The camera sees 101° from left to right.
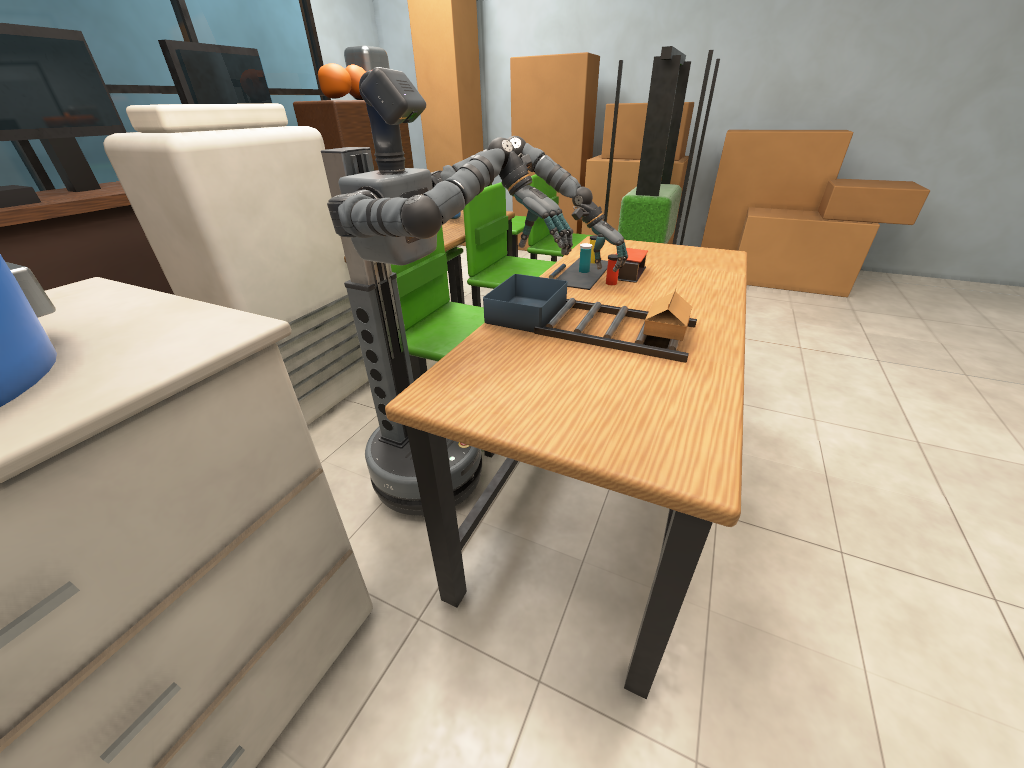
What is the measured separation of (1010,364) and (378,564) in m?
3.572

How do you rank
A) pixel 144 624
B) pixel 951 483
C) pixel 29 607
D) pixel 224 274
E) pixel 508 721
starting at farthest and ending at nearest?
pixel 951 483, pixel 224 274, pixel 508 721, pixel 144 624, pixel 29 607

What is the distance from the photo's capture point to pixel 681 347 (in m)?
1.088

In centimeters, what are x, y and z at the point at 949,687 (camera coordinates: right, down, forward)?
(116.0, 80.5, 112.0)

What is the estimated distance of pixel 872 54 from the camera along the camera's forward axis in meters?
3.138

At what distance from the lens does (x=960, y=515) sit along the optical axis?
1.577 m

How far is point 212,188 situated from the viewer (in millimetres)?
1444

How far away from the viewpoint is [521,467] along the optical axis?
71.89 inches

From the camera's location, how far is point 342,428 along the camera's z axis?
207.0 cm

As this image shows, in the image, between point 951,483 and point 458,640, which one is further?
point 951,483

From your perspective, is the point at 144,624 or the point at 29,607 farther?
the point at 144,624

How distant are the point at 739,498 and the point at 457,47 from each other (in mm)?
4513

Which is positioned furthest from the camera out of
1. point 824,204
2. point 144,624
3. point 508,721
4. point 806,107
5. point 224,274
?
point 806,107

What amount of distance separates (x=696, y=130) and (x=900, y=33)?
1.923 meters

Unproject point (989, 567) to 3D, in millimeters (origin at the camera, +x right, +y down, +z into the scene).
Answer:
(1585, 609, 1401)

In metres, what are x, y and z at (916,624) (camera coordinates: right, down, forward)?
(1.202, 0.715, 1.255)

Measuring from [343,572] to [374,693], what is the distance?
33.4cm

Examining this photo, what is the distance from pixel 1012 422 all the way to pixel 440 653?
2.781 meters

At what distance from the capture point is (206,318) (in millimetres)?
805

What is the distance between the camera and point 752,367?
8.112 feet

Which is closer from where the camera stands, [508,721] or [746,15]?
[508,721]

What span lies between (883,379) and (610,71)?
3.422 meters

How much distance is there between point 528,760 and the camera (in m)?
1.011
